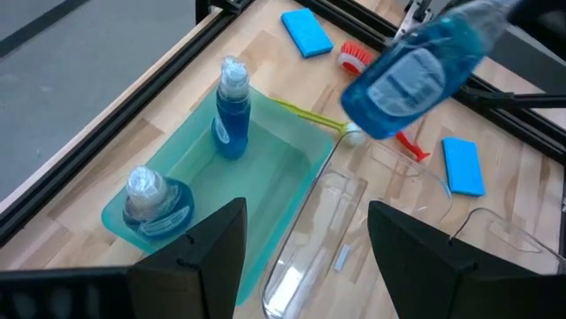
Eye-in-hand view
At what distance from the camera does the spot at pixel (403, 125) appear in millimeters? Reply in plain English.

275 millimeters or so.

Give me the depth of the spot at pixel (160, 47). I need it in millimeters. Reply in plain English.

About 1479 millimeters.

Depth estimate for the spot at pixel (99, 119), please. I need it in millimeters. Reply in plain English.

The depth is 406 millimeters.

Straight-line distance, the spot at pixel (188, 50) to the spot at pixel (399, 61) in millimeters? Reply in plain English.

About 369 millimeters.

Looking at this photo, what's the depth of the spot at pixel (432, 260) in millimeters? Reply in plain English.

Estimated at 68 millimeters.

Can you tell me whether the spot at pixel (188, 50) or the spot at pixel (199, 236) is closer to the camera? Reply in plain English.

The spot at pixel (199, 236) is nearer the lens.

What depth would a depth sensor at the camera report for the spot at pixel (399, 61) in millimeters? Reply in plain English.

I'd say 238 millimeters.

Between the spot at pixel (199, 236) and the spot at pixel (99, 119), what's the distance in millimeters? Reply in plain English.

~420 millimeters

